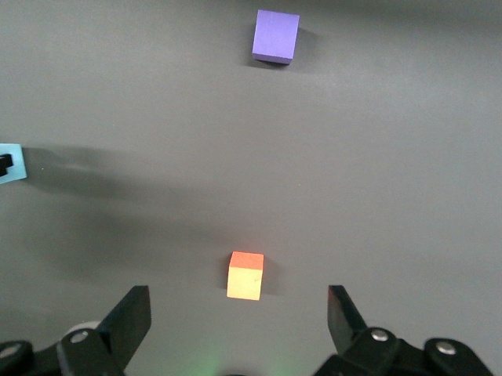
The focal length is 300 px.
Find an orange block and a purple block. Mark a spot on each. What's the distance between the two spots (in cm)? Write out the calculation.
Orange block: at (245, 276), depth ≈ 54.6 cm
Purple block: at (274, 37), depth ≈ 44.5 cm
Difference across the image ≈ 38.4 cm
Depth difference = 54.6 − 44.5 = 10.1 cm
Distance = √(difference across the image² + depth difference²) = √(38.4² + 10.1²) = 39.7 cm
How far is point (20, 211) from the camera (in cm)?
59.6
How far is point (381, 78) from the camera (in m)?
0.501
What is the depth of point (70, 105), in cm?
54.0
